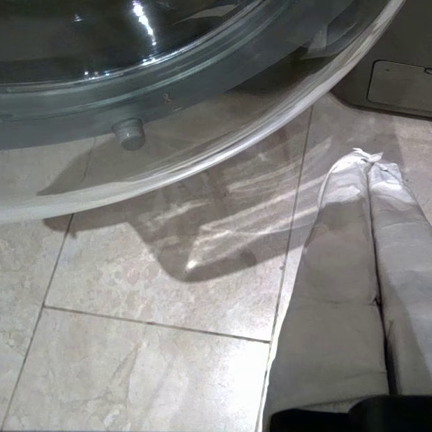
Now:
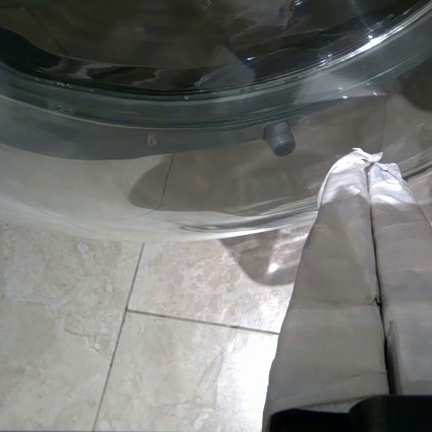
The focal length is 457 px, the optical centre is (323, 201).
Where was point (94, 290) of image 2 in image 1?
[11, 286]
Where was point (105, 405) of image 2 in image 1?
[15, 402]
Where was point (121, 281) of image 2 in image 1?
[39, 277]
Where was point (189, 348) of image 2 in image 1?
[104, 344]
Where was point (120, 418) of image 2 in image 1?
[30, 414]
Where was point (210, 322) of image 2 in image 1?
[126, 318]
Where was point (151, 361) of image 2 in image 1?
[64, 357]
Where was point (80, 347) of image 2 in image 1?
out of view
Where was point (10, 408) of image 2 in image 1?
out of view
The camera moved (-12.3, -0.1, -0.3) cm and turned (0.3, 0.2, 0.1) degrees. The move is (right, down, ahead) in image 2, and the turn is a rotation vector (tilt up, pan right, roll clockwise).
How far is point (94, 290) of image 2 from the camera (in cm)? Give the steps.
Same point in image 1: (11, 286)
Lens distortion: small
With the camera's turn undone = (11, 286) rotated by (-0.3, -0.2, -0.1) degrees = (8, 289)
Parallax in x = 8 − 94 = -86 px
Pixels from centre = 8 − 323 = -315 px
Depth = (focal length × move right − pixels from centre × move ahead) ÷ parallax = (457 × (-12.3) − (-315) × (-0.3)) ÷ (-86) = (-5621.1 − 94.5) ÷ (-86) = -5715.6 ÷ (-86) = 66.5 cm
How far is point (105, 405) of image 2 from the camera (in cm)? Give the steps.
Same point in image 1: (15, 402)
Lens distortion: small
With the camera's turn undone = (15, 402) rotated by (-0.3, -0.2, -0.1) degrees = (12, 406)
Parallax in x = 12 − 105 = -93 px
Pixels from centre = 12 − 323 = -311 px
Depth = (focal length × move right − pixels from centre × move ahead) ÷ parallax = (457 × (-12.3) − (-311) × (-0.3)) ÷ (-93) = (-5621.1 − 93.3) ÷ (-93) = -5714.4 ÷ (-93) = 61.4 cm
